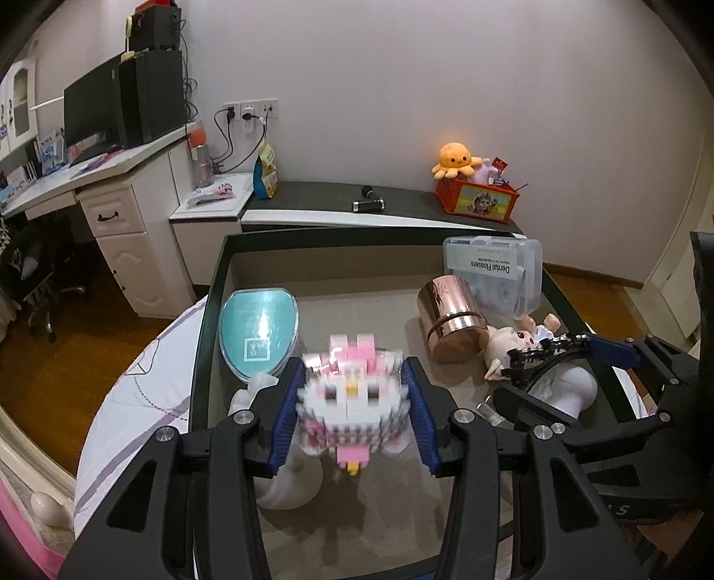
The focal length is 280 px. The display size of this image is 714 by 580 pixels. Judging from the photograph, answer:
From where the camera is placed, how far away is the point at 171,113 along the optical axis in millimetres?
742

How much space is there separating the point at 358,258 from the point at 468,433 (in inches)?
7.58

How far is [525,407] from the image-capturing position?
0.11 meters

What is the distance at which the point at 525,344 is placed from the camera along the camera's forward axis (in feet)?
0.56

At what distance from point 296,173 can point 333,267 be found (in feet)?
3.53

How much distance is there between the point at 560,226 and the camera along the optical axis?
1321 mm

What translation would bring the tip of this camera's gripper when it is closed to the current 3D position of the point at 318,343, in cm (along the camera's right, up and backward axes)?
(-2.4, -0.3, -7.7)

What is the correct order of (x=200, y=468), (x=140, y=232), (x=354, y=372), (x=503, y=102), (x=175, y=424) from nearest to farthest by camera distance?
(x=200, y=468) < (x=354, y=372) < (x=175, y=424) < (x=140, y=232) < (x=503, y=102)

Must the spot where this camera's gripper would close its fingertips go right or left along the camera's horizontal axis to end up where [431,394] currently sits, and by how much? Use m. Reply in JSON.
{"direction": "right", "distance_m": 0.028}

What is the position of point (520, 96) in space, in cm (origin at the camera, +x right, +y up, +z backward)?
(78.5, 91.1, -83.7)

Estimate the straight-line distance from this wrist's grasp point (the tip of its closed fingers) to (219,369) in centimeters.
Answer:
8.3

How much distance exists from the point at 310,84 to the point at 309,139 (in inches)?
10.00

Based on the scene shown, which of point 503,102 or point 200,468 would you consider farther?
point 503,102

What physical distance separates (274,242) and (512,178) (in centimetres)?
139.7

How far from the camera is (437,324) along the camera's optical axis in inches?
7.37

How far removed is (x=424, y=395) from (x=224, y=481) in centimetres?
6.6

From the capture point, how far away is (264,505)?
0.10m

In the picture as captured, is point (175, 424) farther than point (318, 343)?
No

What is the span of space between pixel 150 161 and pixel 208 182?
35.0cm

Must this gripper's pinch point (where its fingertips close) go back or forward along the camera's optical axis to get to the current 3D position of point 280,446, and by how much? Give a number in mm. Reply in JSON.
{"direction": "back", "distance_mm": 59}

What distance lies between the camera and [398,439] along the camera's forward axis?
0.295 ft

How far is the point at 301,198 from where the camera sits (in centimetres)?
105.2

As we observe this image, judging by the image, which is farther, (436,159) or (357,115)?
(436,159)

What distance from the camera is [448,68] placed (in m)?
0.80

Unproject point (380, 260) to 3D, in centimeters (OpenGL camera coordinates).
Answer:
(2.8, 3.1, -24.9)

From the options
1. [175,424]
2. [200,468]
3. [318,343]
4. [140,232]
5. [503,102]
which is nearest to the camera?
[200,468]

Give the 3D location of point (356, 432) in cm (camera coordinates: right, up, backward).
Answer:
(0.2, -4.7, -8.5)
